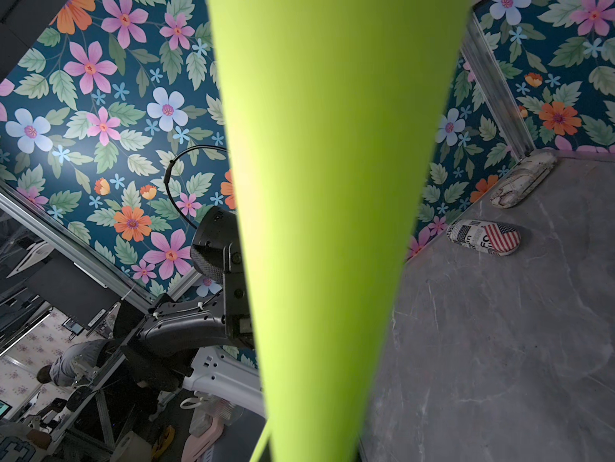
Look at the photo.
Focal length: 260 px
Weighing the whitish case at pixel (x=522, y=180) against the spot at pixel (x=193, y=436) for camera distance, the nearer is the whitish case at pixel (x=522, y=180).
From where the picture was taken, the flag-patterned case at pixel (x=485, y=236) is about 58.2 cm away.
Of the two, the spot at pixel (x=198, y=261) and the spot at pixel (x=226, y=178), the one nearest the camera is the spot at pixel (x=198, y=261).
